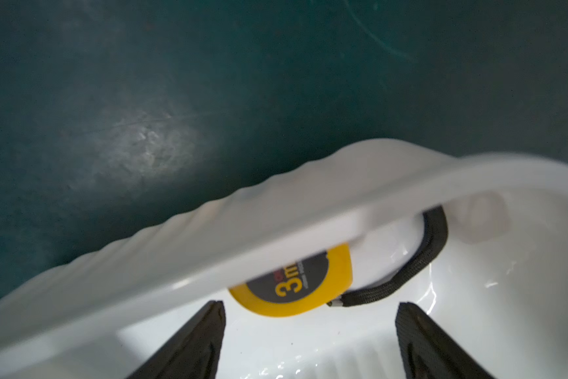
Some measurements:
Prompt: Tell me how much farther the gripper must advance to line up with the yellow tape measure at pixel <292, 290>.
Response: about 0.6 cm

